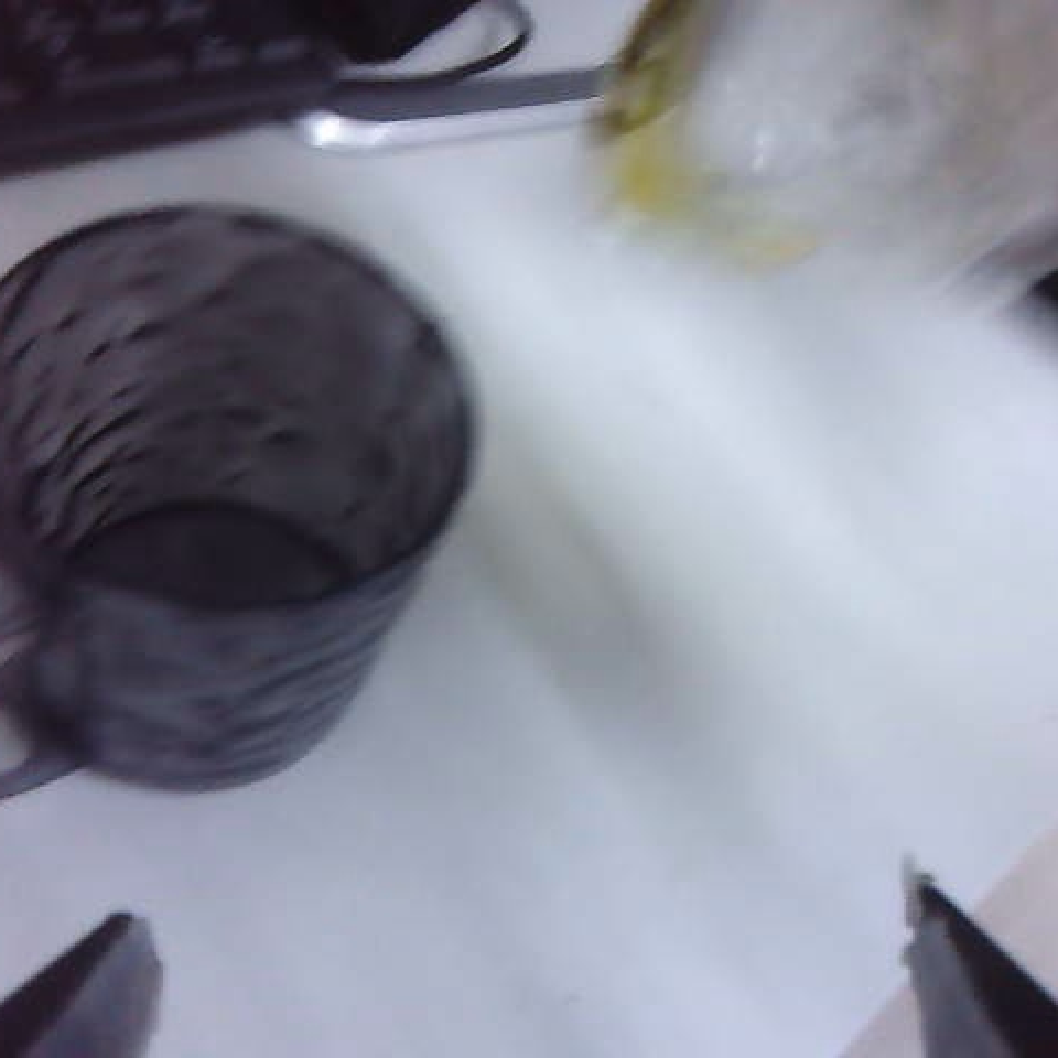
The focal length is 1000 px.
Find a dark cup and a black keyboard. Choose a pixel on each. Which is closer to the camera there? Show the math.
Dark cup: pixel (219, 424), depth ≈ 22.9 cm
Black keyboard: pixel (9, 82), depth ≈ 25.9 cm
Compare the depths: 22.9 < 25.9
Answer: dark cup
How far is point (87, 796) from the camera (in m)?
0.211
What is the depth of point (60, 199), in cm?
27.9
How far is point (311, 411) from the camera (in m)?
0.222
